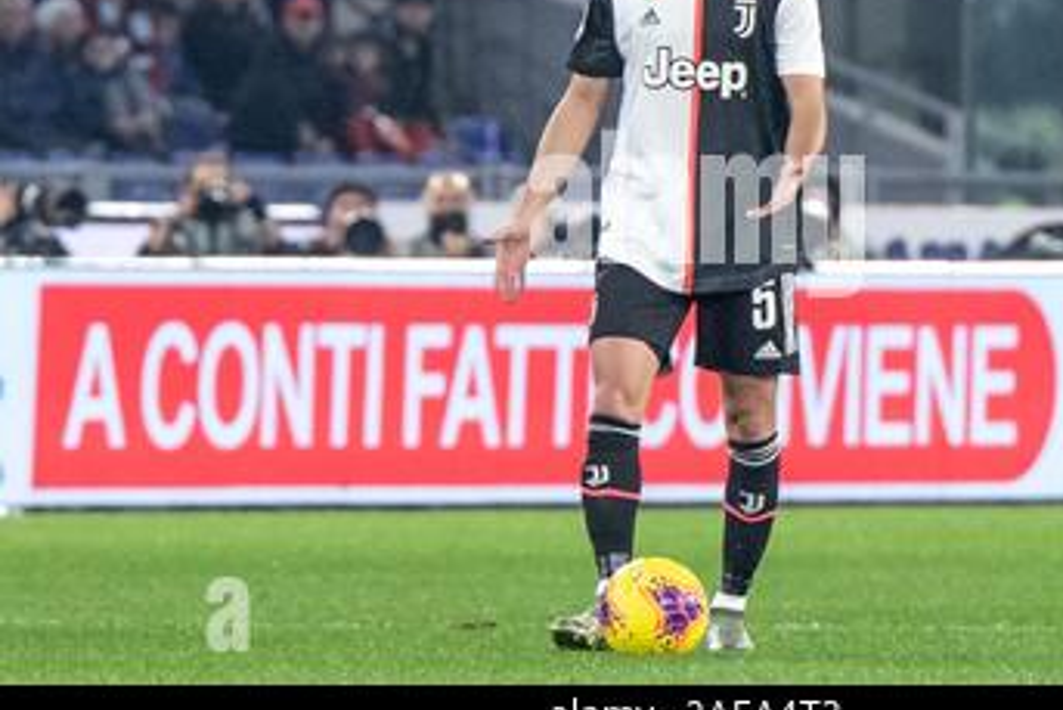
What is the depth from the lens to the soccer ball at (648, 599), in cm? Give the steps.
Edge pixels: (601, 605), (708, 605)
True span across the view ≈ 27.8 cm
Span in the image = 708 - 601 = 107 px
Focal length ≈ 4580 px
Distance = focal length · true span / span in the image = 4580 · 27.8 / 107 = 1189.9 cm
